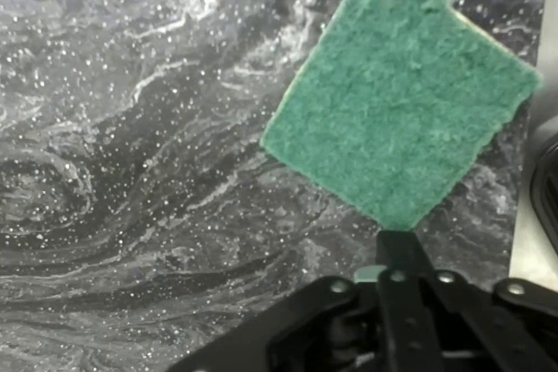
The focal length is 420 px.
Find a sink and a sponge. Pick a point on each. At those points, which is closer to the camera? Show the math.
Sink: pixel (537, 258), depth: about 30.7 cm
Sponge: pixel (399, 115), depth: about 16.0 cm
Comparison: 16.0 < 30.7
Answer: sponge
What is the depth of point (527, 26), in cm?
14.6
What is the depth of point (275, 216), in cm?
19.3
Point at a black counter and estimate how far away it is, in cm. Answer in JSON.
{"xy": [101, 229], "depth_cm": 21.3}
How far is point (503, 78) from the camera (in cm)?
15.0
